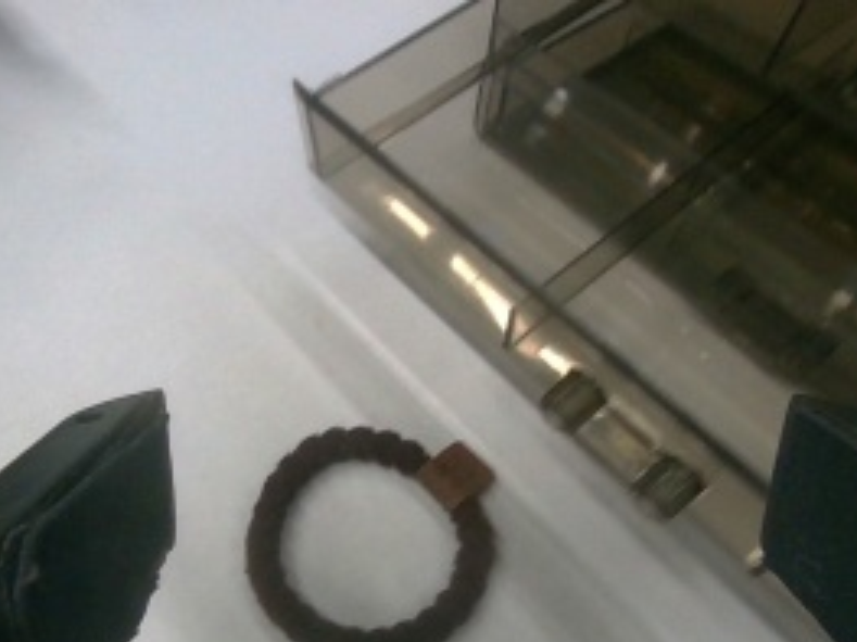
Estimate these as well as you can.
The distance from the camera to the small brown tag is 18.1cm.
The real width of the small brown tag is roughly 1.5cm.
